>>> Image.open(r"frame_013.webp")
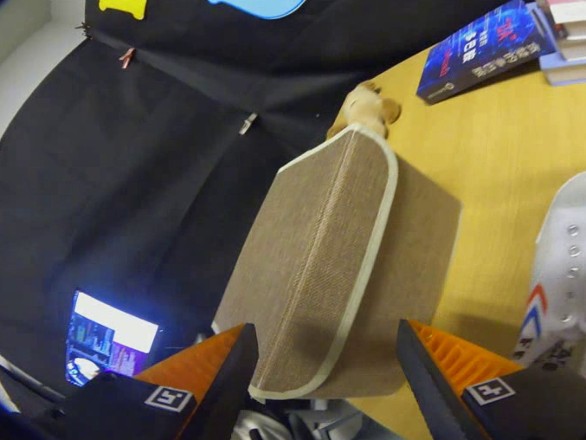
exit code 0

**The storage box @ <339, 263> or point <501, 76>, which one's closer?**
the storage box @ <339, 263>

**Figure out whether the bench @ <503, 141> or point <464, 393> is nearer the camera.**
point <464, 393>

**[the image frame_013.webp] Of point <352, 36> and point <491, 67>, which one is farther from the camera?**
point <352, 36>

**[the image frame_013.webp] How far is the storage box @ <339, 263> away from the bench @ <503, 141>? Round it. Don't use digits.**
twenty-seven centimetres

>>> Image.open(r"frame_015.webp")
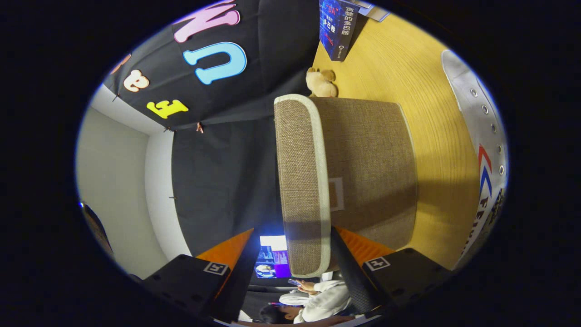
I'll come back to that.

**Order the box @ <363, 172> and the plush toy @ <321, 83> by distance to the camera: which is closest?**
the box

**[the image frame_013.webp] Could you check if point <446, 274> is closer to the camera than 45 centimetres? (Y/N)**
Y

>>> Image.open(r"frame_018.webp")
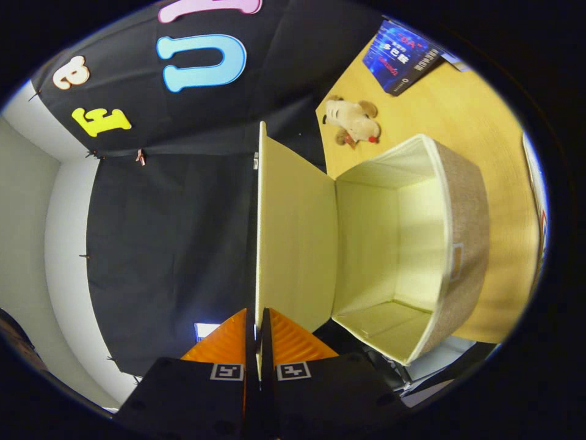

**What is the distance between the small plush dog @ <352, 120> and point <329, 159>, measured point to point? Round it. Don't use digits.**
twenty-eight centimetres

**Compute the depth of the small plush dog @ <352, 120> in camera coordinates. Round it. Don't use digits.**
forty-five centimetres

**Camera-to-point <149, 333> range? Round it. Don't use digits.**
seventy-five centimetres

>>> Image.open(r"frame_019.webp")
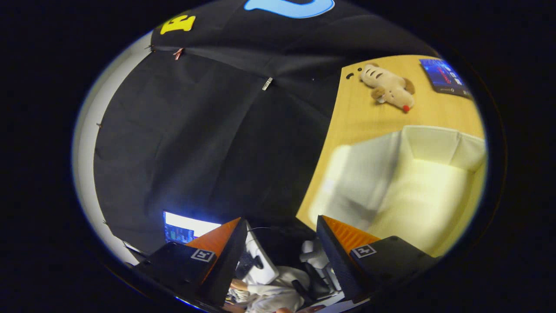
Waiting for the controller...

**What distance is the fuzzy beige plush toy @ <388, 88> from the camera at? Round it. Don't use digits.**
twenty-six centimetres

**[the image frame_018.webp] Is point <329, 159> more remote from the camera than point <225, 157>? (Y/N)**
N

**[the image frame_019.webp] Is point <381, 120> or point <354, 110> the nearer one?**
point <381, 120>

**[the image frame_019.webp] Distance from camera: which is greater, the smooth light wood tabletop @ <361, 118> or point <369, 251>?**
the smooth light wood tabletop @ <361, 118>

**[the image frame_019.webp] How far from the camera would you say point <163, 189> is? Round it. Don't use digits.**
fifty-eight centimetres

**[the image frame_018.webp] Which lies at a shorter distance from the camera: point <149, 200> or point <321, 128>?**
point <321, 128>

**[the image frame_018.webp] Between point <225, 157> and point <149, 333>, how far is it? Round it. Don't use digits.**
one hundred twenty-seven centimetres

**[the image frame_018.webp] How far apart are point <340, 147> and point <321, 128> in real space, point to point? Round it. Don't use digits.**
twenty-one centimetres

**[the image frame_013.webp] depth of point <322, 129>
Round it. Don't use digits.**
one hundred fifteen centimetres

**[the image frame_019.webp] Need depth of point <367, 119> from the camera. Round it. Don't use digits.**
thirty-nine centimetres

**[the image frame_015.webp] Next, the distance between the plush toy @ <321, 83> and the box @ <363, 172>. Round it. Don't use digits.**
forty-two centimetres

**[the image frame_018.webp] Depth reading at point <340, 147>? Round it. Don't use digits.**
sixty-four centimetres

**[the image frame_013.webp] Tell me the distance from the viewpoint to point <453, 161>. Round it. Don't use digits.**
thirty-four centimetres

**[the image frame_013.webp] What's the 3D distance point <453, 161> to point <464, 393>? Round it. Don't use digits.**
thirty-six centimetres

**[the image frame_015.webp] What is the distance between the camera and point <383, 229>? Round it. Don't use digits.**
sixteen centimetres

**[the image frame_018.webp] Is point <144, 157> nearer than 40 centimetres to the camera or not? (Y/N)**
N

